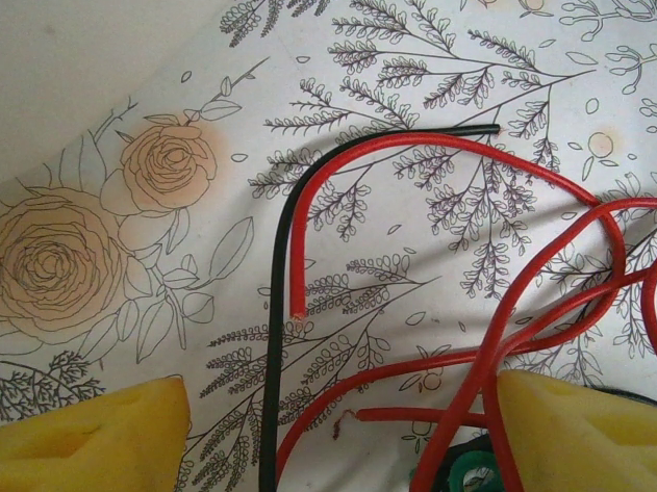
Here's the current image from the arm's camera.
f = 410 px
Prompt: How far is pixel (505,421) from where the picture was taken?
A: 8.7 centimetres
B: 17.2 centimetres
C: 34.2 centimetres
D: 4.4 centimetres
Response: A: 8.7 centimetres

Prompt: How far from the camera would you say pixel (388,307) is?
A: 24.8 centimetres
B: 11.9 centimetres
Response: B: 11.9 centimetres

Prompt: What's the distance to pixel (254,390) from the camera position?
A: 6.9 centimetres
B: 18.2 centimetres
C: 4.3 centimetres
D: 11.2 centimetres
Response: D: 11.2 centimetres

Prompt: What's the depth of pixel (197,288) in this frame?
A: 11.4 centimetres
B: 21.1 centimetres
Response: A: 11.4 centimetres

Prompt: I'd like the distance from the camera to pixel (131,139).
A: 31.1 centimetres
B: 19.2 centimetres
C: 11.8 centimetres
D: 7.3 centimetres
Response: C: 11.8 centimetres

